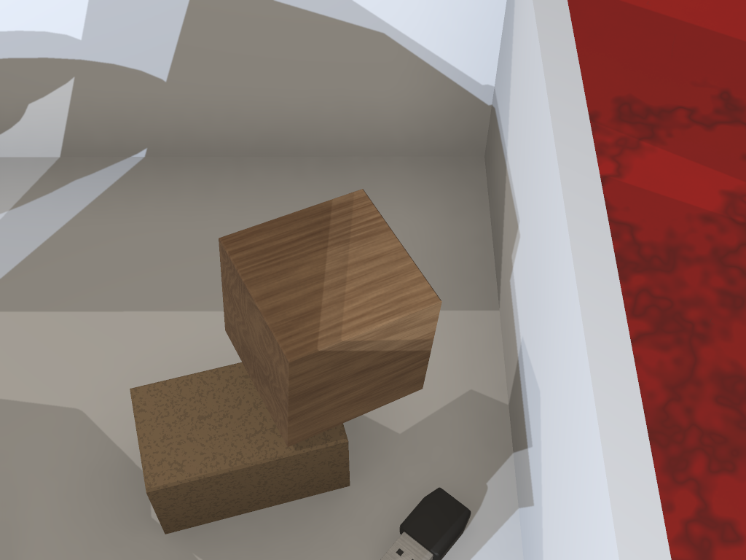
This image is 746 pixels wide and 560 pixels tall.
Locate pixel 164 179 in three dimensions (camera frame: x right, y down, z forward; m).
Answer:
(-0.087, -0.042, 0.409)

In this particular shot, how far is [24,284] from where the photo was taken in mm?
378

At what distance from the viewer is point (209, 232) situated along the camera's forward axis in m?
0.39

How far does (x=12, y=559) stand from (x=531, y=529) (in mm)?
166

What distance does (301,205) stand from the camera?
0.40m

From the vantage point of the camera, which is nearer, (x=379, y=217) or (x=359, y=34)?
(x=379, y=217)

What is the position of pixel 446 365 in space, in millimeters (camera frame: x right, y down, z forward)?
(27, 31, 358)

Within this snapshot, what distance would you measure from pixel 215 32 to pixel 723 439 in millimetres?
234

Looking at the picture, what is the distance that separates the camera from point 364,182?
1.341ft

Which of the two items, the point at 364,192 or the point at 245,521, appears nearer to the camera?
the point at 364,192

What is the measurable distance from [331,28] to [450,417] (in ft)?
0.48

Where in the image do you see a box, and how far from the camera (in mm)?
[225,450], 300 mm

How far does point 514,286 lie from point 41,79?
199 mm

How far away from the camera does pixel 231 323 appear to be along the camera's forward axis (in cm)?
30.9

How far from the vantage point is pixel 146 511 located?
325mm

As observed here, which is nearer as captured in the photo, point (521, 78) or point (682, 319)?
point (521, 78)

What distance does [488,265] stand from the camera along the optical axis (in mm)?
384

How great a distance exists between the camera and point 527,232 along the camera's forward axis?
0.31 metres
